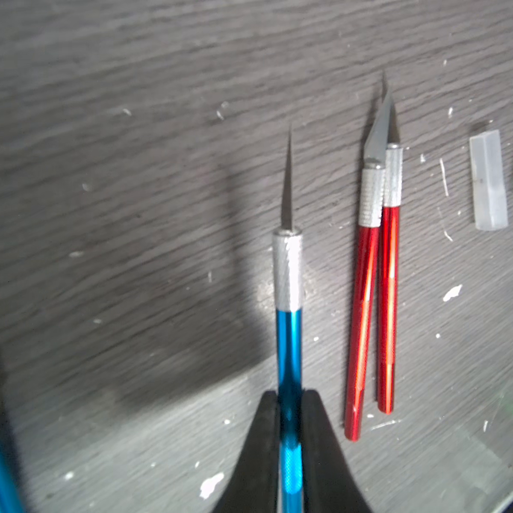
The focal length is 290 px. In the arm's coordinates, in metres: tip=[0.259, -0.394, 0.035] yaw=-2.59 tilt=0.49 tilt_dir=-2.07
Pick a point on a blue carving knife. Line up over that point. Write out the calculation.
Blue carving knife: at (287, 311)
Spot straight below the gripper: (265, 376)
Error right in the picture ≈ -0.002 m
Error up in the picture ≈ 0.037 m
Picture right, in the arm's axes = (cos(yaw), sin(yaw)) = (cos(-2.59), sin(-2.59)) = (-0.852, -0.524)
Picture up, in the arm's axes = (-sin(yaw), cos(yaw)) = (0.524, -0.852)
Move = error right × picture right + error up × picture up = -0.002 × (-0.852, -0.524) + 0.037 × (0.524, -0.852) = (0.021, -0.030) m
New position = tip + move = (0.259, -0.394) + (0.021, -0.030) = (0.280, -0.424) m
Distance to move = √(0.021² + (-0.030)²) = 0.037 m
Lined up before moving (within 0.02 m)? 0.037 ≥ 0.02, so no
